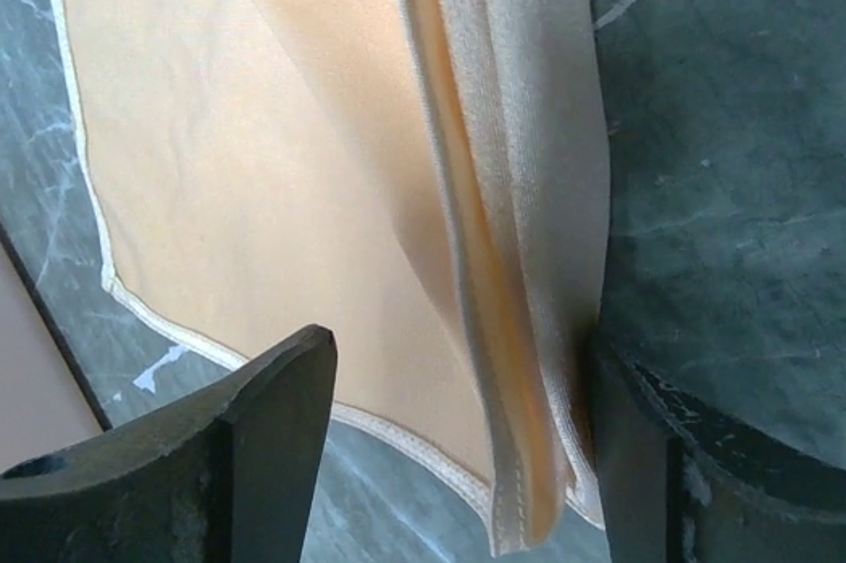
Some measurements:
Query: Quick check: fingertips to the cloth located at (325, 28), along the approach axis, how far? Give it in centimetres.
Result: 6.9 centimetres
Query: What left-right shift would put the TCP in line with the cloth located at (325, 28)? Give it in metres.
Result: 0.034 metres to the left
